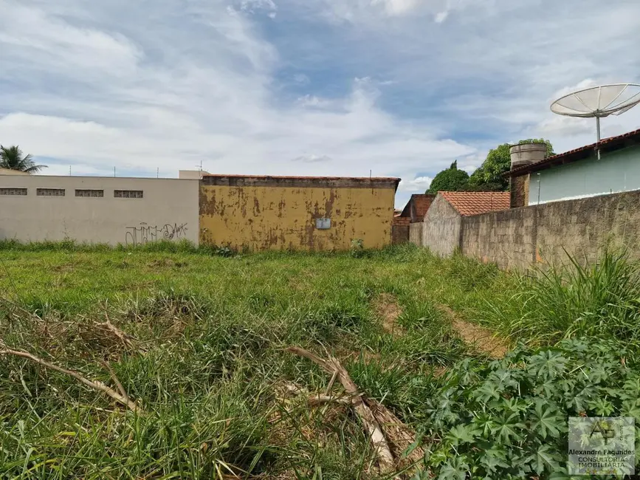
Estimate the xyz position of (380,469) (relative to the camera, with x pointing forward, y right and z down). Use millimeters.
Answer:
(1782, 311, 1177)

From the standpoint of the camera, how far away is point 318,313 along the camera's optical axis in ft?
12.8

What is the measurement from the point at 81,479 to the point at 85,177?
523 inches

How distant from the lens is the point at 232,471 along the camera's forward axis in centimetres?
164

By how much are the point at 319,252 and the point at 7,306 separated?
31.7 feet

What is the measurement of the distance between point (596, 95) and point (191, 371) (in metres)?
7.42

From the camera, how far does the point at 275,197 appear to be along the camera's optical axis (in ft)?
41.2

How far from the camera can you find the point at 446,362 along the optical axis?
3.10 metres

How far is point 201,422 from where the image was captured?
1.83 meters

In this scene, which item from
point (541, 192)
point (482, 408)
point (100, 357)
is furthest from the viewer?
point (541, 192)

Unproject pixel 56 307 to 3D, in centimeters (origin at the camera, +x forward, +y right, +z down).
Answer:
(415, -315, 81)

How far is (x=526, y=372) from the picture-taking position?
165cm

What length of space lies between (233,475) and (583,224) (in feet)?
15.0

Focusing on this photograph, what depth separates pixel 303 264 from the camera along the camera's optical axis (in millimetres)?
9391

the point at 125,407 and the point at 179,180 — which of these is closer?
the point at 125,407

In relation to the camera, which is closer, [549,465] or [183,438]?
[549,465]

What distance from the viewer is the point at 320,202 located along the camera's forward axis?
12602 mm

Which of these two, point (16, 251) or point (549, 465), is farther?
point (16, 251)

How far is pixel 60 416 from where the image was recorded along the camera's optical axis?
2.03m

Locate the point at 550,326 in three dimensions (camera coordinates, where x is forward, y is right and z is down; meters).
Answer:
(3.24, 2.15, 0.80)

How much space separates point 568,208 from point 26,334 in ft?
19.5

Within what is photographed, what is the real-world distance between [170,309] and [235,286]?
1.90 metres

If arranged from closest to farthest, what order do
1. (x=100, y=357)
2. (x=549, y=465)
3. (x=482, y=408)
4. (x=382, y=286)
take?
(x=549, y=465), (x=482, y=408), (x=100, y=357), (x=382, y=286)
